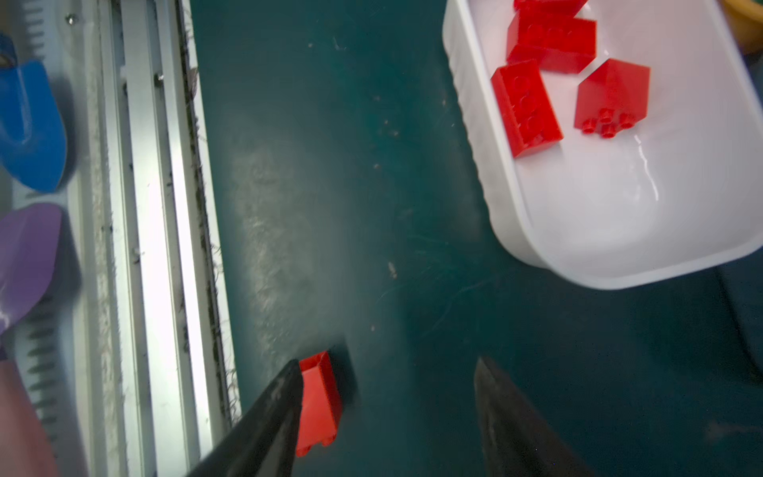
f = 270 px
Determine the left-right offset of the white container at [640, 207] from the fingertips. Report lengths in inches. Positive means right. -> 8.1
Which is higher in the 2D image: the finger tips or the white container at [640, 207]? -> the white container at [640, 207]
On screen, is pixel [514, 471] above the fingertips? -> no
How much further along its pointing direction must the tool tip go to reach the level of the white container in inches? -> 5.1
